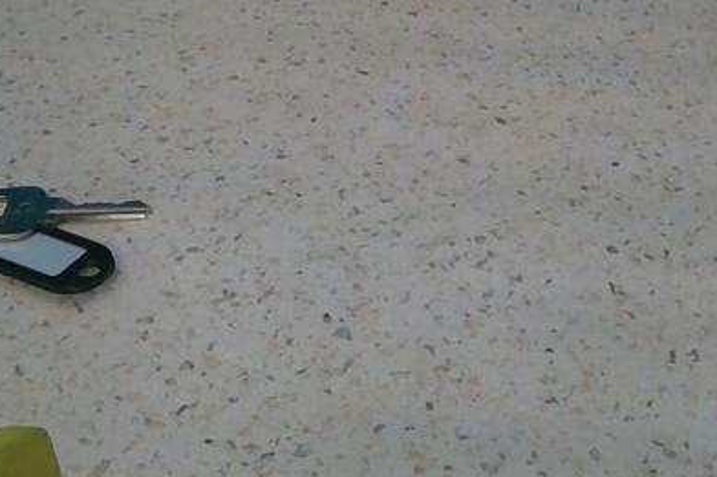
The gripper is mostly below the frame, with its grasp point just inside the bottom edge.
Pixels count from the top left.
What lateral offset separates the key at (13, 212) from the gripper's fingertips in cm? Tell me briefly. Estimate: 12.2 cm to the left.
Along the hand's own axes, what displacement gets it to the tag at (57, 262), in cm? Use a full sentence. Shift 10.3 cm to the left, 3.8 cm down and 11.2 cm forward.
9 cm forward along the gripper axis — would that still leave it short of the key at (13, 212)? Yes
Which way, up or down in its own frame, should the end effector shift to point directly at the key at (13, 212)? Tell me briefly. It's down.
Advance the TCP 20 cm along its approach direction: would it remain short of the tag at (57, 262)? No
